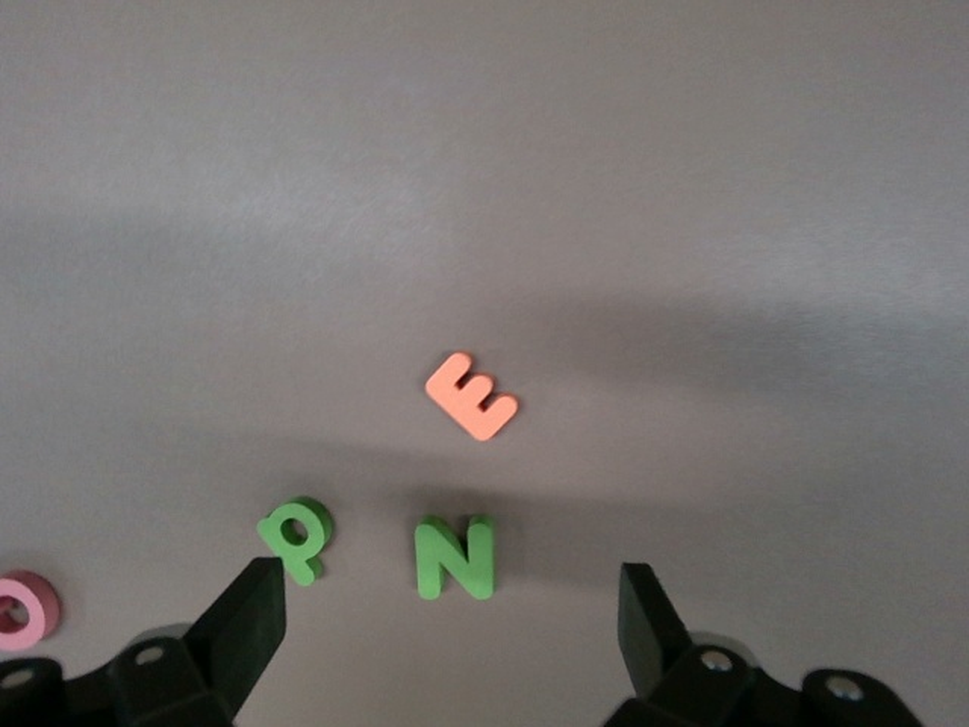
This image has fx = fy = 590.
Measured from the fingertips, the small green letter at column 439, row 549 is 6.2cm away.
